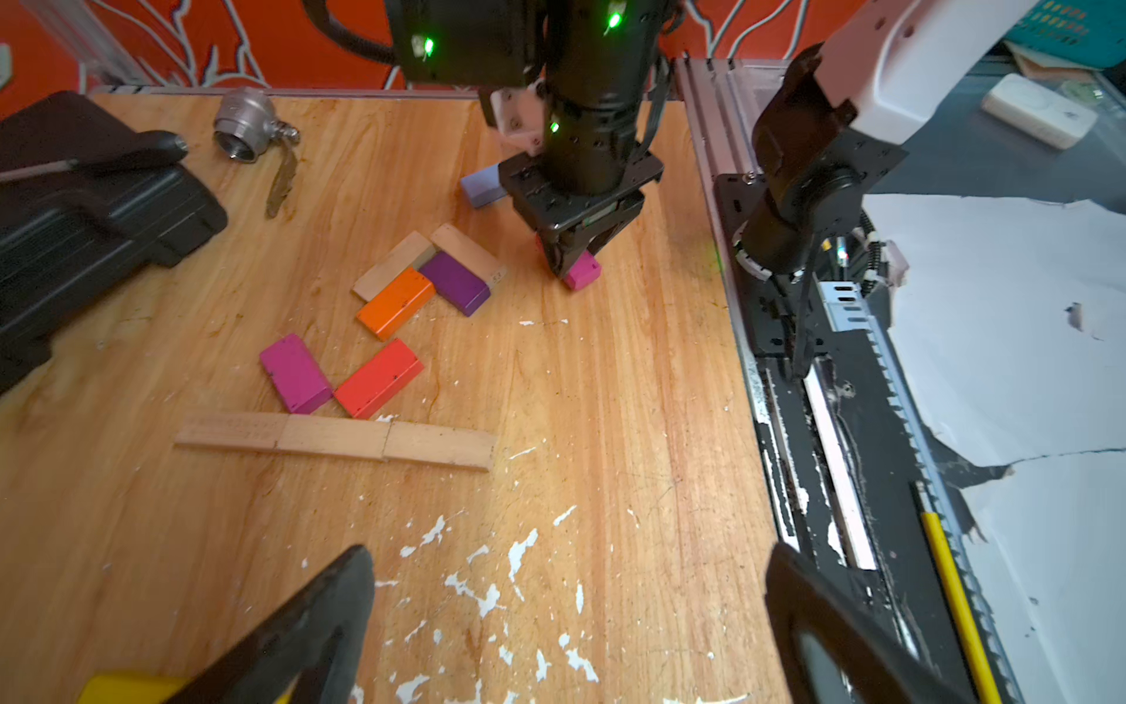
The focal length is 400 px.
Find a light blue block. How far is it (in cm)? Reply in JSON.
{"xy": [480, 185], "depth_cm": 40.0}
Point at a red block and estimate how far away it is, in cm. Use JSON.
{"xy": [377, 377], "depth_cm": 30.4}
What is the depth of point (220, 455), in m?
0.290
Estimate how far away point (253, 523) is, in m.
0.270
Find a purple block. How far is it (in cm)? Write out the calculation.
Location: (455, 281)
Endpoints: (428, 260), (481, 304)
Apparent span = sqrt((481 - 428)^2 + (304 - 260)^2) = 69 px
Real span: about 6.4 cm
Depth = focal length * real span / apparent span = 400 * 6.4 / 69 = 37.1 cm
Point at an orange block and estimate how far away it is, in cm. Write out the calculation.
Location: (396, 302)
Endpoints: (368, 329), (424, 277)
Apparent span = sqrt((424 - 368)^2 + (329 - 277)^2) = 76 px
Real span: about 6.2 cm
Depth = focal length * real span / apparent span = 400 * 6.2 / 76 = 32.6 cm
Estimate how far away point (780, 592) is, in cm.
8.9
